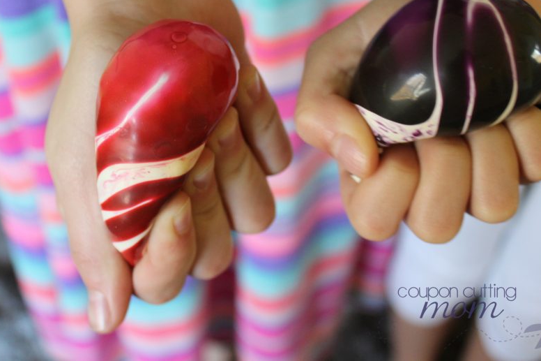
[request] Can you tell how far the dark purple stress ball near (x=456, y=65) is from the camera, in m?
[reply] 0.270
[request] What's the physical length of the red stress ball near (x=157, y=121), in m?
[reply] 0.063
